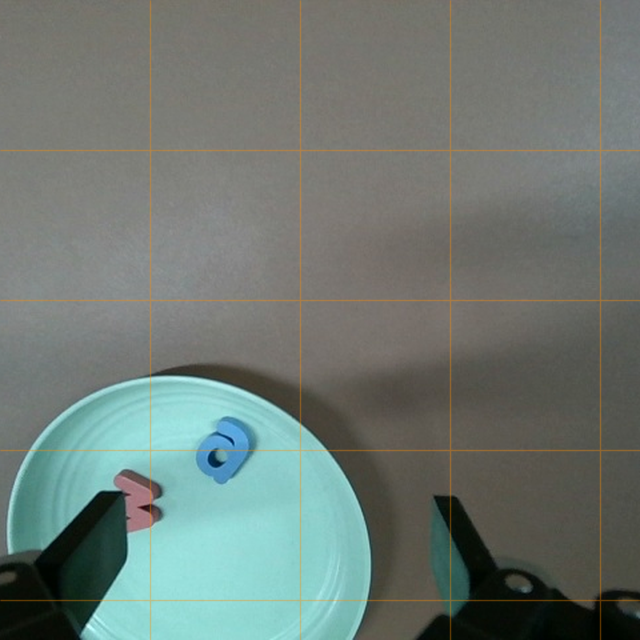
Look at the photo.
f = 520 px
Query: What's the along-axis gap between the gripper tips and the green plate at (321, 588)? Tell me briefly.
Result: About 11.7 centimeters.
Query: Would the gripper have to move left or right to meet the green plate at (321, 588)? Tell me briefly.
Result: right
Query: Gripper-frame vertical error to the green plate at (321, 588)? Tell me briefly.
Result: Looks like 9.6 centimeters down.
